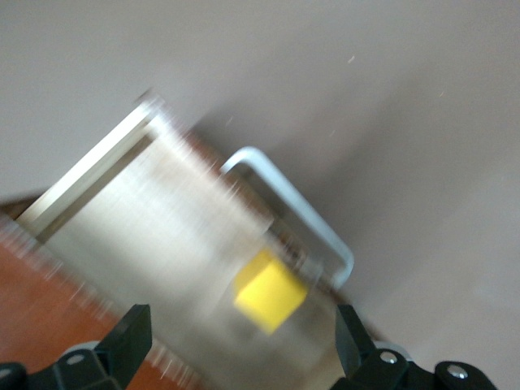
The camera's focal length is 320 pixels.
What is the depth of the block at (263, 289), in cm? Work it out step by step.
Physical size ≈ 6.1 cm
Edge pixels: (243, 269), (289, 315)
Size in pixels = √((289 − 243)² + (315 − 269)²) = 65 px
Depth = focal length × physical size / size in pixels = 320 × 6.1 / 65 = 30.0 cm
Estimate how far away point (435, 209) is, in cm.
48.5
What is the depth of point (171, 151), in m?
0.303
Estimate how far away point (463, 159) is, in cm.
47.9
